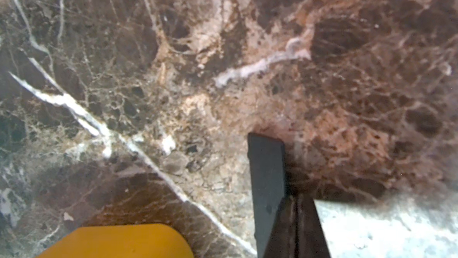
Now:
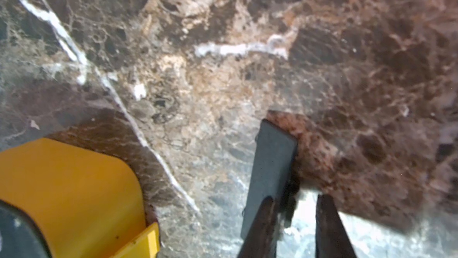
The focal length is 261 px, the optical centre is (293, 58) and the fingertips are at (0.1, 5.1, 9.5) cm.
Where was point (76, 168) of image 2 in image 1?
[115, 249]
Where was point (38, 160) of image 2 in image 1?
[75, 254]
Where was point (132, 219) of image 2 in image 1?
out of view
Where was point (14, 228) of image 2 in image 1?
out of view
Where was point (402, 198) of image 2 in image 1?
out of view
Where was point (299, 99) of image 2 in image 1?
[333, 96]
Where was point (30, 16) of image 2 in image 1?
[46, 105]
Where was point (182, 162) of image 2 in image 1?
[227, 205]
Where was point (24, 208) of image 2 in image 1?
out of view
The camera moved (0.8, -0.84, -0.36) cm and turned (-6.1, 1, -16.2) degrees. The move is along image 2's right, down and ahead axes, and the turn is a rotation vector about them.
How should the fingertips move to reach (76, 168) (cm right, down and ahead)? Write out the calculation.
Match in image 1: (115, 249)
Lens distortion: small, but non-square pixels can throw off triangulation
Depth ≈ 13.1 cm
Right of the camera ≈ -11.0 cm
Down from the camera ≈ 5.1 cm
Offset = (right, down, depth) - fingertips = (-11.0, 5.1, 13.1) - (0.1, 5.1, 9.5) = (-11.1, 0.0, 3.6) cm
If I closed now, would that point be between the fingertips? no
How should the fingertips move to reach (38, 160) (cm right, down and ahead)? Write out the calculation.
Match in image 1: (75, 254)
Lens distortion: small
Without the rotation = (75, 254) rotated by (6.1, -1, 16.2) degrees = (40, 152)
Shift in y = 152 - 160 = -8 px, too small to triangulate
Depth ≈ 13.8 cm
Right of the camera ≈ -13.6 cm
Down from the camera ≈ 5.0 cm
Offset = (right, down, depth) - fingertips = (-13.6, 5.0, 13.8) - (0.1, 5.1, 9.5) = (-13.7, -0.1, 4.3) cm
If I closed now, would that point be between the fingertips? no
